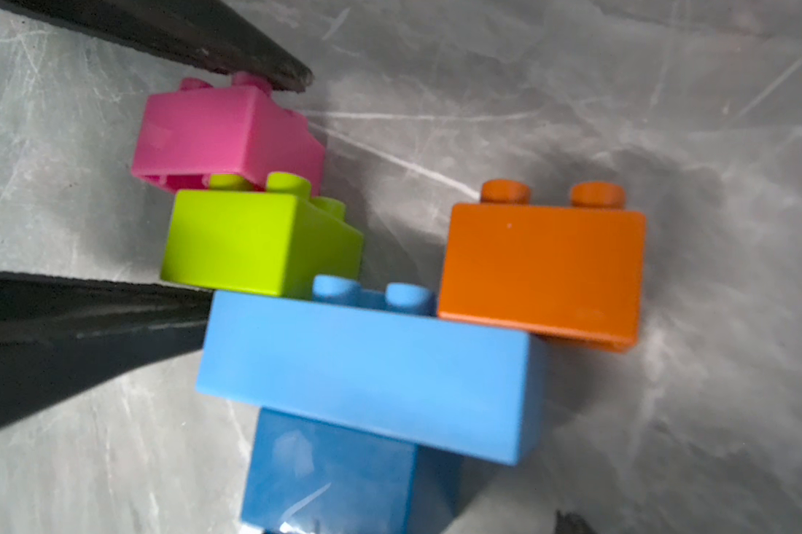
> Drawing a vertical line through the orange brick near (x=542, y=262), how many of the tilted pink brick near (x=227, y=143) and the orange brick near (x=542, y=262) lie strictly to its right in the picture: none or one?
none
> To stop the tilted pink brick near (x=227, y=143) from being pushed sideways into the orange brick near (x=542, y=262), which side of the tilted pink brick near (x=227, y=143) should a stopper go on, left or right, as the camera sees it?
right
